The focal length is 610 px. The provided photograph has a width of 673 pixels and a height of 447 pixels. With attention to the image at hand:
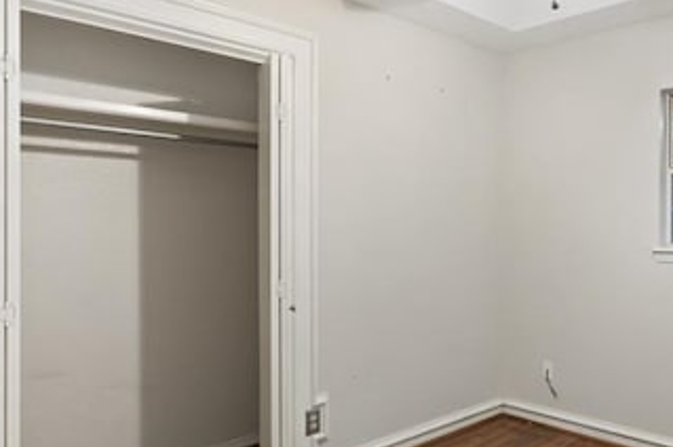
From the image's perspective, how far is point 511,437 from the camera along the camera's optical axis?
3.51 meters

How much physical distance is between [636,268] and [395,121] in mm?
1594

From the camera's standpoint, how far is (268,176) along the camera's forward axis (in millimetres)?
2749

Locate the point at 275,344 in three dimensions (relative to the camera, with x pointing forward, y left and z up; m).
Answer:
(2.74, 0.24, -0.52)

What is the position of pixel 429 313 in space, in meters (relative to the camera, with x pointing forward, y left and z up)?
(3.54, -0.57, -0.52)

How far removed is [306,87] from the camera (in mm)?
2897

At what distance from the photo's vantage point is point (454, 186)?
3.68m

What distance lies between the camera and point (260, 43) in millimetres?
2766

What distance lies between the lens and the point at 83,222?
306 cm

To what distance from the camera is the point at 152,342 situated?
129 inches

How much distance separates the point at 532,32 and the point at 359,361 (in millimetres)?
2181

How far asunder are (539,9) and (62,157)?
2.59m

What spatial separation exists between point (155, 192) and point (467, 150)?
1.81m

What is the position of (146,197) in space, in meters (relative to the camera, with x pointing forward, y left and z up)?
(3.24, 0.90, 0.14)

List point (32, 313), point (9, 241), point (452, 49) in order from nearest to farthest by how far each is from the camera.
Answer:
point (9, 241)
point (32, 313)
point (452, 49)

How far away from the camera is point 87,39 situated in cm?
300

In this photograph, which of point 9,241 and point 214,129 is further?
point 214,129

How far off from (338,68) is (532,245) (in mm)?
1689

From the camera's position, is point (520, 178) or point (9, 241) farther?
point (520, 178)

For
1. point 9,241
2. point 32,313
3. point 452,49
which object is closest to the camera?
point 9,241

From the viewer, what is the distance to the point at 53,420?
299 centimetres

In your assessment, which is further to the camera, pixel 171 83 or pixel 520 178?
pixel 520 178

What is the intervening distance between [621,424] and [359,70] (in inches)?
97.0
